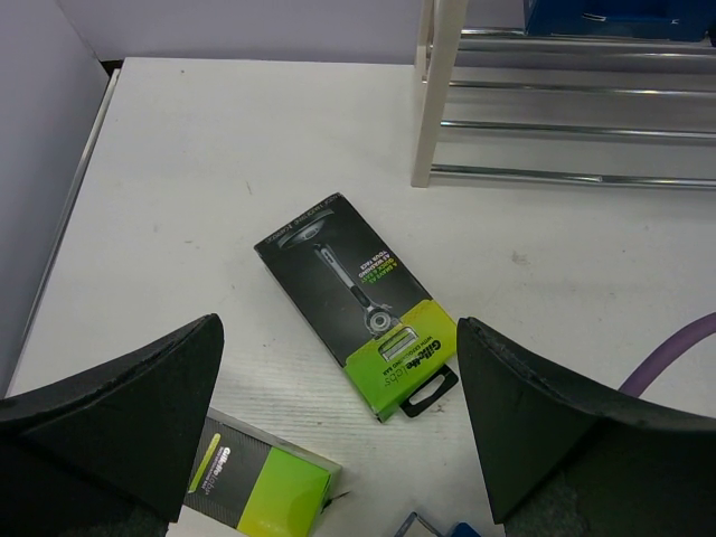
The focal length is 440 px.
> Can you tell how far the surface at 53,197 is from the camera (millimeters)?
503
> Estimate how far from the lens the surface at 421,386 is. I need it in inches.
14.3
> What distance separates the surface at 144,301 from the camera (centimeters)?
43.7
